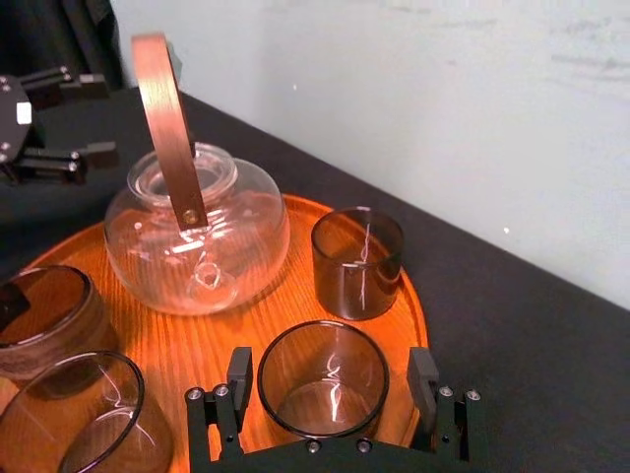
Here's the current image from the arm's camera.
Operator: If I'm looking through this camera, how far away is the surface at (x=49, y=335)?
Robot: 216 millimeters or so.
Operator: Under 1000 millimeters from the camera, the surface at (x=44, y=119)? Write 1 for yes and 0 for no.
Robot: 1
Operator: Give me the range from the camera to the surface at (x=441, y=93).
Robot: Roughly 341 millimeters.
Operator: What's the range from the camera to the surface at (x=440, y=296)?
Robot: The depth is 311 millimeters.
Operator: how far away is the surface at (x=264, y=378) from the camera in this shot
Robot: Roughly 198 millimeters from the viewpoint.
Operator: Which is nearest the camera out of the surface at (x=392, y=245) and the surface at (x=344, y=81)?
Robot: The closer one is the surface at (x=392, y=245).
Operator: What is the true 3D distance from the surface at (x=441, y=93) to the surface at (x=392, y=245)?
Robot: I get 156 millimeters.
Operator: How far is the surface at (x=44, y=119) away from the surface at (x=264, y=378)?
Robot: Roughly 677 millimeters.
